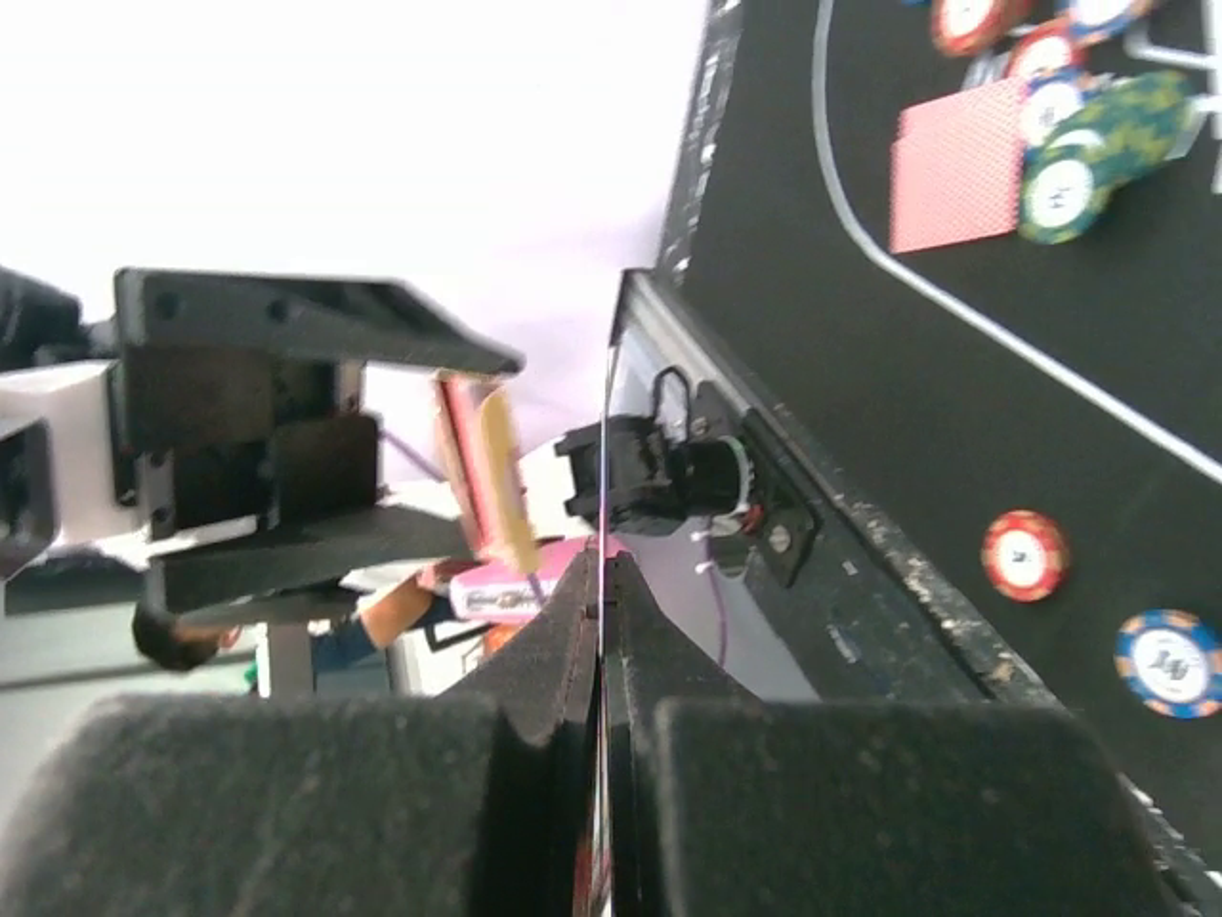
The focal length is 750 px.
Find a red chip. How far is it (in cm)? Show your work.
Position in the image: (1024, 554)
Edge pixels: (1025, 511), (1025, 600)
Size in the image = 600 - 511 = 89 px
Physical size ~ 4.3 cm
Distance = focal length * physical size / size in the image = 750 * 4.3 / 89 = 36.2 cm
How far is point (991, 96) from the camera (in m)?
0.36
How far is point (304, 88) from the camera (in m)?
0.61
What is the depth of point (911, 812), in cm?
3.1
